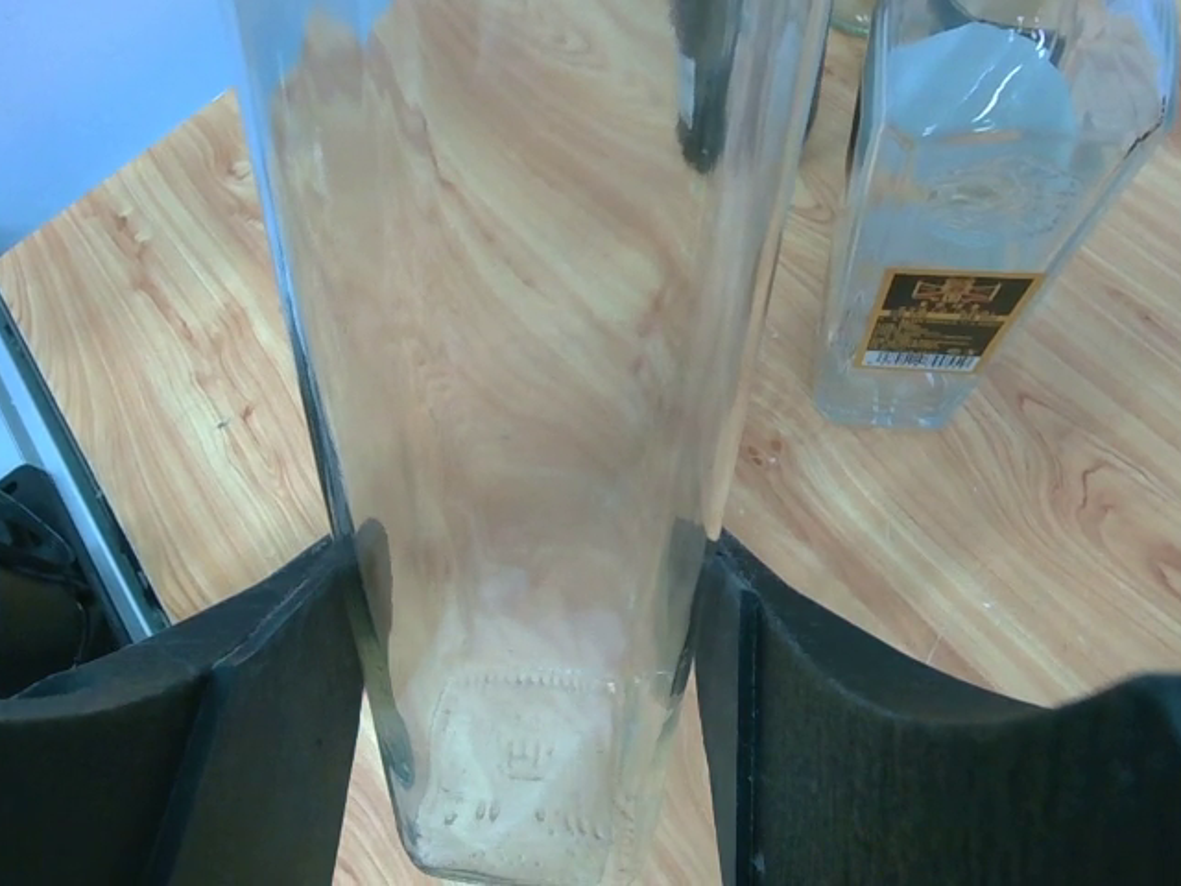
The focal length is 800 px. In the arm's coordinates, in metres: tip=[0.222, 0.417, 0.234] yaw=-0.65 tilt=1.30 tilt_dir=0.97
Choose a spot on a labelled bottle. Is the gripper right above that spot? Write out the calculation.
Labelled bottle: pixel (1015, 102)
Spot straight below the gripper: (534, 542)
Error right in the picture ≈ 0.110 m
Error up in the picture ≈ 0.102 m
Picture right, in the arm's axes = (cos(yaw), sin(yaw)) = (cos(-0.65), sin(-0.65)) = (0.796, -0.605)
Picture up, in the arm's axes = (-sin(yaw), cos(yaw)) = (0.605, 0.796)
Move = error right · picture right + error up · picture up = 0.110 · (0.796, -0.605) + 0.102 · (0.605, 0.796) = (0.149, 0.015) m
Goal = tip + move = (0.222, 0.417) + (0.149, 0.015) = (0.371, 0.432) m
Distance to move = √(0.149² + 0.015²) = 0.150 m
Lined up (within 0.02 m)? 0.150 ≥ 0.02, so no
